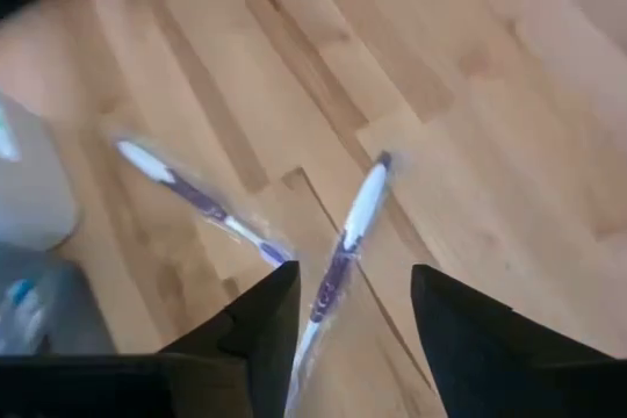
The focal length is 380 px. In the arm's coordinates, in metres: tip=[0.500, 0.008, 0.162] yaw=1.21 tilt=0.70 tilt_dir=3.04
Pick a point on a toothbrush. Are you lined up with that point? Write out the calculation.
Toothbrush: at (163, 174)
Going straight down, the gripper lands at: (387, 310)
Offset right in the picture ≈ -0.159 m
Offset up in the picture ≈ 0.100 m
Picture right, in the arm's axes = (cos(yaw), sin(yaw)) = (cos(1.21), sin(1.21)) = (0.353, 0.936)
Picture up, in the arm's axes = (-sin(yaw), cos(yaw)) = (-0.936, 0.353)
Move = offset right * picture right + offset up * picture up = -0.159 * (0.353, 0.936) + 0.100 * (-0.936, 0.353) = (-0.150, -0.114) m
Goal = tip + move = (0.500, 0.008) + (-0.150, -0.114) = (0.350, -0.106) m
Distance to move = sqrt((-0.150)^2 + (-0.114)^2) = 0.188 m
Lined up (within 0.02 m)? 0.188 >= 0.02, so no
